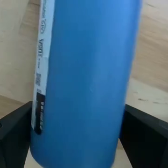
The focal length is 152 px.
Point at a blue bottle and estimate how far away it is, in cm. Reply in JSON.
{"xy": [84, 80], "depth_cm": 6.7}
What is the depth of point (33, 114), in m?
0.083
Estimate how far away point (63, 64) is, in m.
0.069
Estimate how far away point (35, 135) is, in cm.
8.1
